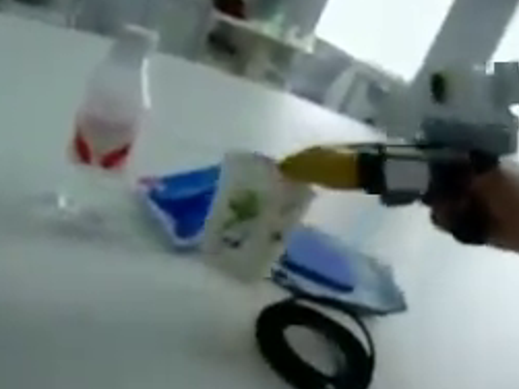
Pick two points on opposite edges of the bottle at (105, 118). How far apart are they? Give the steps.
Physical size: about 5.1 cm
Endpoints: (78, 111), (140, 129)
Size in pixels = sqrt((140 - 78)^2 + (129 - 111)^2) = 65 px
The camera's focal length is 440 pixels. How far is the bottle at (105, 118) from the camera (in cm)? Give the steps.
Depth = focal length * physical size / size in pixels = 440 * 5.1 / 65 = 34.5 cm
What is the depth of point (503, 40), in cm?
224.7
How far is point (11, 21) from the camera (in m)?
0.910
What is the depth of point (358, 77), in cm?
296.4
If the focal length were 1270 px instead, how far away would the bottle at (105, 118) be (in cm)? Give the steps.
Depth = focal length * physical size / size in pixels = 1270 * 5.1 / 65 = 99.6 cm
